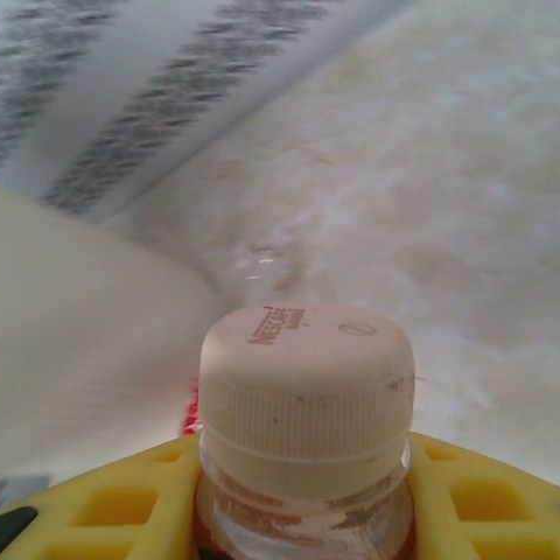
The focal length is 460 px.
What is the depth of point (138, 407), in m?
0.388
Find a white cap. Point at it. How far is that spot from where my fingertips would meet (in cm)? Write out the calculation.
Where the fingertips would meet: at (304, 458), depth ≈ 9.3 cm
White cap: at (307, 385), depth ≈ 5.6 cm
Forward = object depth − fingertip depth = 5.6 − 9.3 = -3.7 cm
Right of the fingertips ≈ 0.0 cm
Down from the fingertips ≈ -2.3 cm
Distance = √(forward² + right² + down²) = √((-3.7)² + 0.0² + (-2.3)²) = 4.4 cm
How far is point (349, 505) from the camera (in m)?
0.064
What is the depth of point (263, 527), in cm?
6.3
